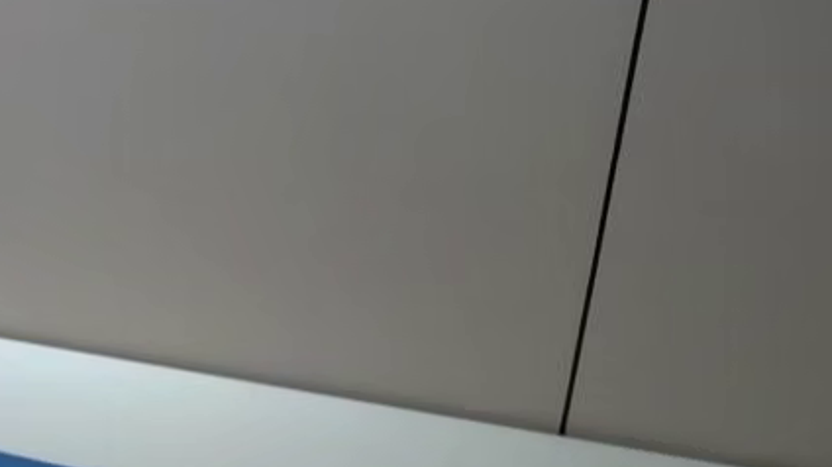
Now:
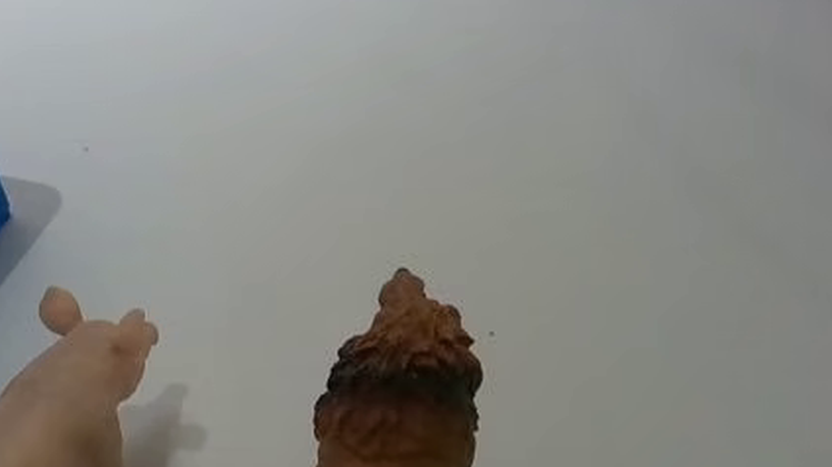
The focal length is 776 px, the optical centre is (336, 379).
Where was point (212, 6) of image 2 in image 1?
[316, 457]
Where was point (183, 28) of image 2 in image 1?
out of view
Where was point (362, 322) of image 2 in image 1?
out of view
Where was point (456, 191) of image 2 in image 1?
out of view
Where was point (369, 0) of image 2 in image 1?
[433, 465]
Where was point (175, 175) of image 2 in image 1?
out of view
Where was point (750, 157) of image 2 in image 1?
out of view
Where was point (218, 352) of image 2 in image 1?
out of view
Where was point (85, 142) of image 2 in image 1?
out of view
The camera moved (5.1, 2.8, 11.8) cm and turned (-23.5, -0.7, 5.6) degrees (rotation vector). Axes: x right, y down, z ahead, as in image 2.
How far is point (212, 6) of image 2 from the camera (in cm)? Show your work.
In image 1: (316, 457)
Lens distortion: small
Corrected for the turn = (316, 457) rotated by (23.5, 0.7, -5.6) degrees = (317, 132)
Parallax in y = 132 - 6 = 126 px
Pixels from centre = 132 - 379 = -247 px
Depth = (focal length * move down - pixels from centre * move ahead) / parallax = (776 * 2.8 - (-247) * 11.8) / 126 = (2172.8 - (-2914.6)) / 126 = 5087.4 / 126 = 40.4 cm
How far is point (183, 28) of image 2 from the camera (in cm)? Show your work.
In image 1: out of view, so can't triangulate
Depth by eye ≈ 38.2 cm
